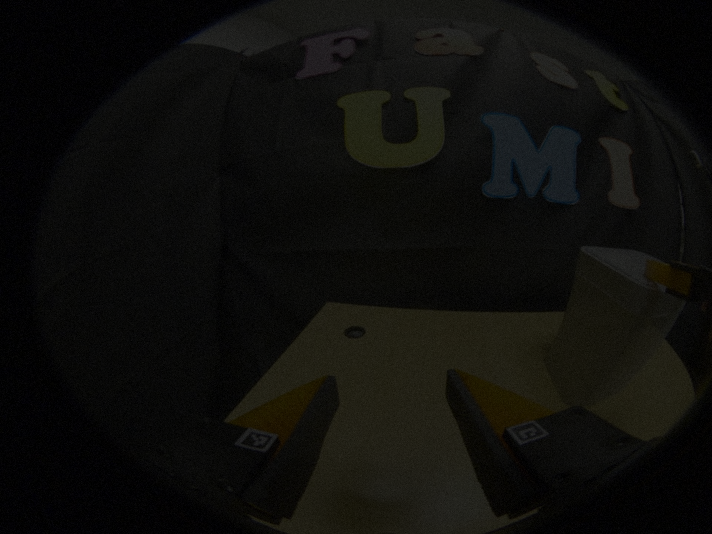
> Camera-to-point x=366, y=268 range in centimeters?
88.8 centimeters
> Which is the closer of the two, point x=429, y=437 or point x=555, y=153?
Point x=429, y=437
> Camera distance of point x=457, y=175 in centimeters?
70.1 centimeters
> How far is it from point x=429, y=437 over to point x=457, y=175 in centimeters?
85.0 centimeters
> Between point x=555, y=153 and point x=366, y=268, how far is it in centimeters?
92.2 centimeters
